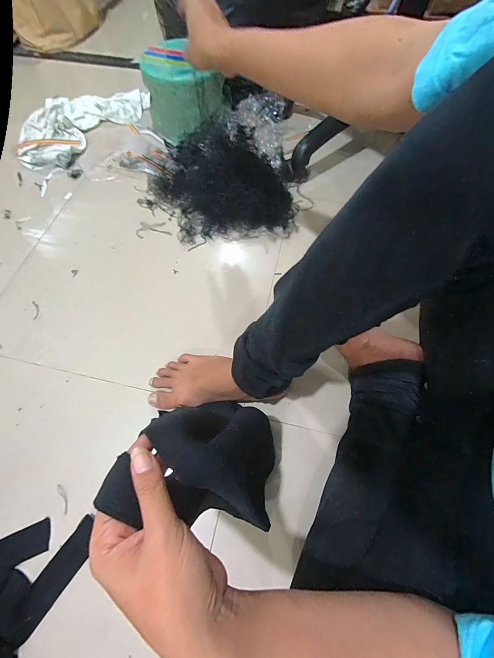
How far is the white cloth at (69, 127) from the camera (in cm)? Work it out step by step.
Edge pixels: (19, 132), (140, 119)
Physical span ≈ 37.1 cm
Apparent span = √((140 - 19)² + (132 - 119)²) = 122 px
Focal length ≈ 280 px
Depth = focal length · physical span / apparent span = 280 · 37.1 / 122 = 85.1 cm
